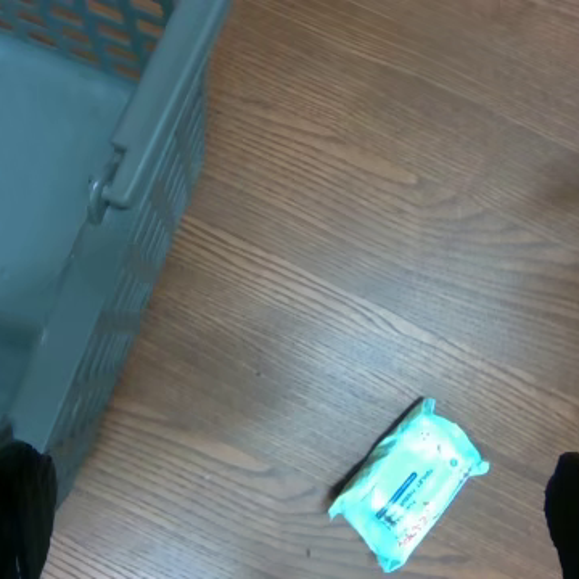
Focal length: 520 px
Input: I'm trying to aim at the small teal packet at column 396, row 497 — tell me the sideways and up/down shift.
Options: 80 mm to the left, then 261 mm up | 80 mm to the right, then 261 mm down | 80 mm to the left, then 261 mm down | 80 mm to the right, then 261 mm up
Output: 80 mm to the right, then 261 mm down
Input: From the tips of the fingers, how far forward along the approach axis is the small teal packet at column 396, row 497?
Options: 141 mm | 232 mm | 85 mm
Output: 232 mm
